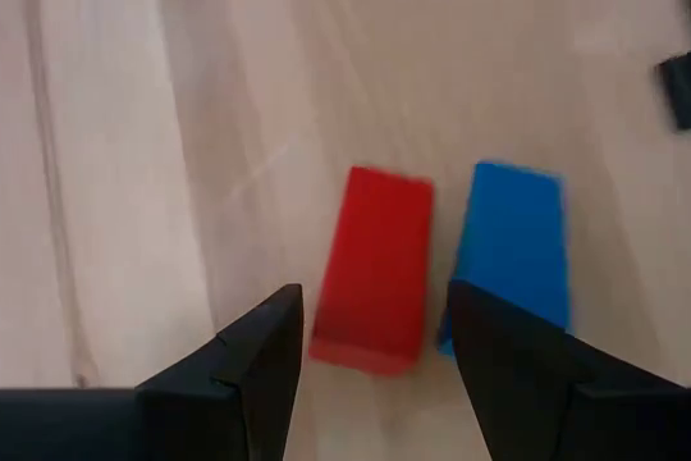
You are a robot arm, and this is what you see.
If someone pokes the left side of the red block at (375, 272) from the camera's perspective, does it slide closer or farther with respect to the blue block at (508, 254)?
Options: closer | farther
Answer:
closer
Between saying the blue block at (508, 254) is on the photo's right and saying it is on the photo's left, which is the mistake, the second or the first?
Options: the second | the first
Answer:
the second
